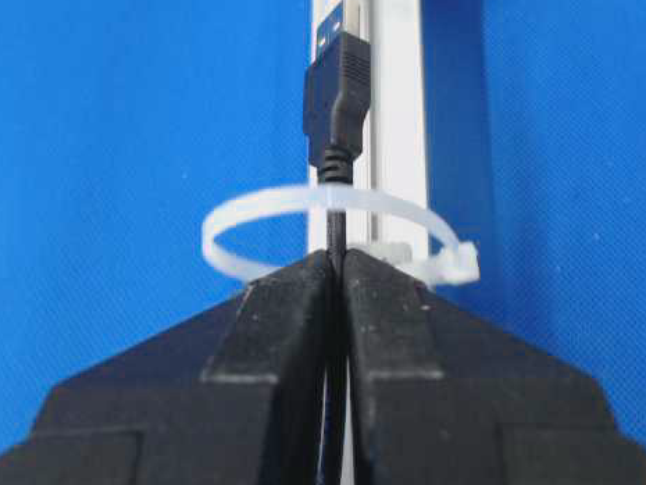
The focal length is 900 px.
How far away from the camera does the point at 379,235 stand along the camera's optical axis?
209mm

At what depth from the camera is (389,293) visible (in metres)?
0.126

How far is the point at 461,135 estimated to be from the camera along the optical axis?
25.5 cm

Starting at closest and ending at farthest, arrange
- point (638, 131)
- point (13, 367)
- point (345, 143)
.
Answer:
point (345, 143) → point (13, 367) → point (638, 131)

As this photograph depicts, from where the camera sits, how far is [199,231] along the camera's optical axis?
242 millimetres

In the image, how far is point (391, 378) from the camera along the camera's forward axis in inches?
3.78

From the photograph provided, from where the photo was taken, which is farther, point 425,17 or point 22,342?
point 425,17

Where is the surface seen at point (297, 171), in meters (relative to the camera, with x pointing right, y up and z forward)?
(-0.007, 0.020, 0.250)

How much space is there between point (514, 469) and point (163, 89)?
0.203 meters

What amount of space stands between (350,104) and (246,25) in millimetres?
126

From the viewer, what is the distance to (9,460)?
0.269 feet

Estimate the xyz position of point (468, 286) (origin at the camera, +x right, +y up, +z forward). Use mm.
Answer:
(38, -12, 235)

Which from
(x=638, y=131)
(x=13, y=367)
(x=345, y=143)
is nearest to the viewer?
(x=345, y=143)

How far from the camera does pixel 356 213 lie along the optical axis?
212 mm

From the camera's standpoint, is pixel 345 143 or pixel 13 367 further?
pixel 13 367

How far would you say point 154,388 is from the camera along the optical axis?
95mm

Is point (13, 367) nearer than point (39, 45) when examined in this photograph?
Yes

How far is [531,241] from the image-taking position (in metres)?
0.241

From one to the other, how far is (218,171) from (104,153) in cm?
3.2

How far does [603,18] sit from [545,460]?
0.730 ft

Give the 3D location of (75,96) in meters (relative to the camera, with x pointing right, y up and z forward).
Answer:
(-0.071, 0.042, 0.260)

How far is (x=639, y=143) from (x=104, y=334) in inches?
6.13
